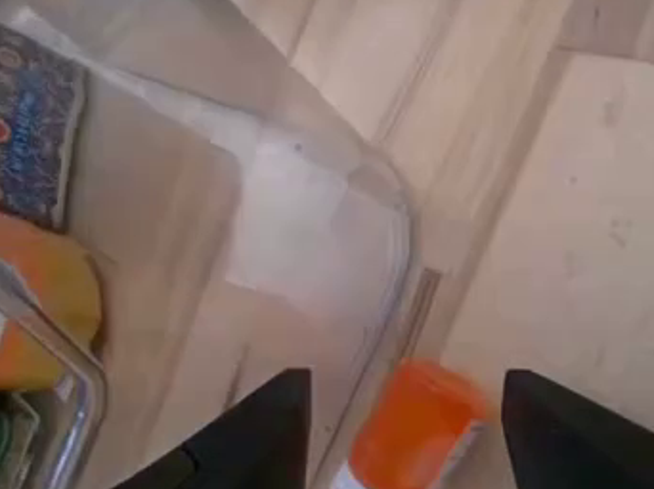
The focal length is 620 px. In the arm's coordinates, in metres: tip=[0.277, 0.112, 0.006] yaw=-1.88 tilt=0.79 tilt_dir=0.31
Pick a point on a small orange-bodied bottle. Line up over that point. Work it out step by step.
Small orange-bodied bottle: pixel (394, 461)
Where the gripper would land: (426, 404)
Gap right in the image ~ -0.007 m
Gap up in the image ~ -0.010 m
Image right, in the arm's axes = (cos(yaw), sin(yaw)) = (cos(-1.88), sin(-1.88)) = (-0.304, -0.953)
Image up, in the arm's axes = (-sin(yaw), cos(yaw)) = (0.953, -0.304)
Move = gap right * image right + gap up * image up = -0.007 * (-0.304, -0.953) + (-0.010) * (0.953, -0.304) = (-0.007, 0.010) m
New position = tip + move = (0.277, 0.112) + (-0.007, 0.010) = (0.270, 0.122) m
Distance to move = sqrt((-0.007)**2 + 0.010**2) = 0.012 m
Lined up before the move (within 0.02 m)? 0.012 < 0.02, so yes
